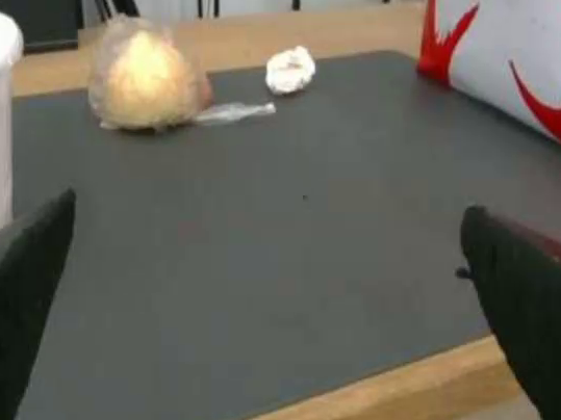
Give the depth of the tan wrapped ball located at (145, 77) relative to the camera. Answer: About 40.3 cm from the camera.
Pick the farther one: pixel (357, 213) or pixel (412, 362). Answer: Looks like pixel (357, 213).
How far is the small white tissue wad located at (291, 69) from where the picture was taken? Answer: 51.3 cm, roughly.
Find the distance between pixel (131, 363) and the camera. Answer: I'd estimate 21.6 cm.
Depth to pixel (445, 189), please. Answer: I'd say 36.2 cm.
